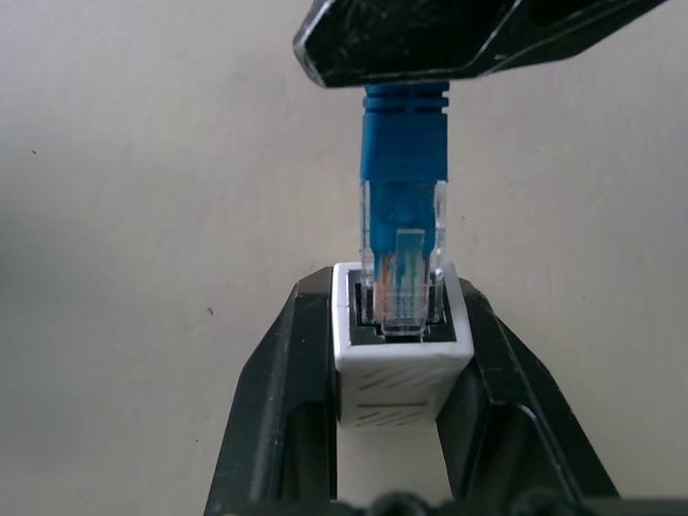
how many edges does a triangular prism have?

nine edges

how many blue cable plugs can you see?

There is one blue cable plug.

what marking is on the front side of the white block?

slanted lines

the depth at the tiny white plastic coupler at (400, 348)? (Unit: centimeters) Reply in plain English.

Depth: 6.6 centimeters.

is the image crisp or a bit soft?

It's a bit soft, with fine detail slightly blurred.

